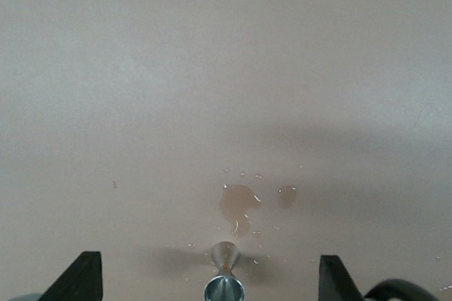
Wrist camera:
Input: Does the TCP fall short of the silver jigger at (224, 291) after 130 mm along its heading? Answer yes or no.
Output: Yes.
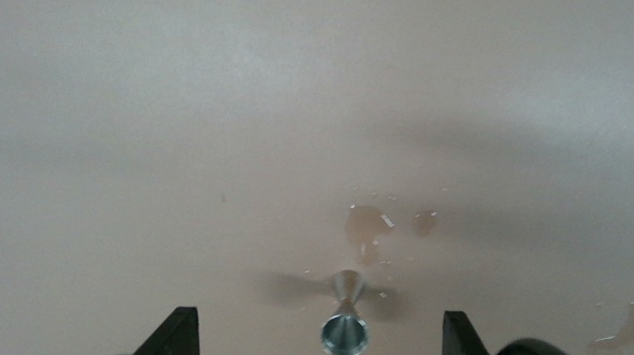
Input: Does the TCP fall short of the silver jigger at (345, 330) after 600 mm along its heading? Answer yes or no.
Output: No.
